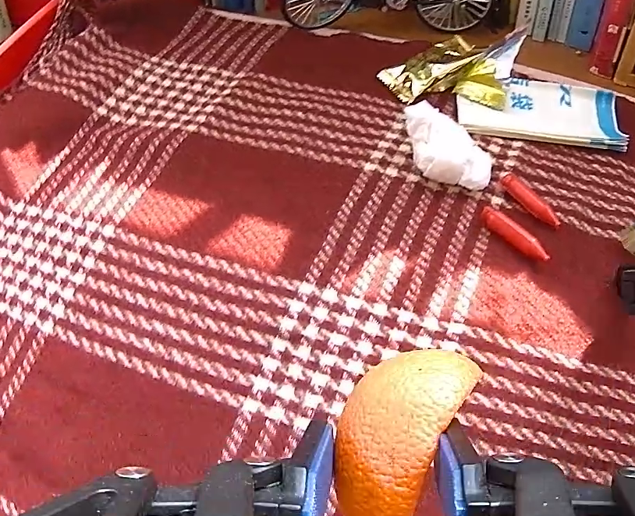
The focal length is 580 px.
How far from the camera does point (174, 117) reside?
15.38 inches

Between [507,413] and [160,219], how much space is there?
0.716 feet

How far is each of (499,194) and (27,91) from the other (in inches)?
13.67

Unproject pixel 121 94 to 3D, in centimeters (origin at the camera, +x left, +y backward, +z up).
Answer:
(14.9, -40.9, 12.2)

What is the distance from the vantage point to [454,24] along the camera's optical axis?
17.96 inches

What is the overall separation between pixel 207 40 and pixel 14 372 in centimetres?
29.5

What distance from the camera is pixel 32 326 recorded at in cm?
29.5

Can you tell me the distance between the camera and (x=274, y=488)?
10.2 centimetres

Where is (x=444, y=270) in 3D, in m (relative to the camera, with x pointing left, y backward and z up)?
(-0.067, -0.304, -0.006)

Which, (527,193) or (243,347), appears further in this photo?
(527,193)

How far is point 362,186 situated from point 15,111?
0.261 meters

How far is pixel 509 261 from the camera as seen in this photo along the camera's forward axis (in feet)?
0.997

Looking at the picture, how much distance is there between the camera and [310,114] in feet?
1.257

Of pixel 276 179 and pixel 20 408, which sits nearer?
pixel 20 408

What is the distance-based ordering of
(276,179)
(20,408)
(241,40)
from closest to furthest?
(20,408)
(276,179)
(241,40)

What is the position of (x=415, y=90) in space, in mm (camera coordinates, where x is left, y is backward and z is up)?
(-65, -386, 116)

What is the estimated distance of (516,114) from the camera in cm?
37.7

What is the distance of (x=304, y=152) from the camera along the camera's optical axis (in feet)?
1.187

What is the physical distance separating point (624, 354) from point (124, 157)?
0.324m

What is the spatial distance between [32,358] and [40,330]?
0.055ft

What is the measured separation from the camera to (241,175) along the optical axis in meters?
0.351

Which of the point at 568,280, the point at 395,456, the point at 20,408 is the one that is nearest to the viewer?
the point at 395,456

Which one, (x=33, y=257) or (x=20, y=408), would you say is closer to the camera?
(x=20, y=408)
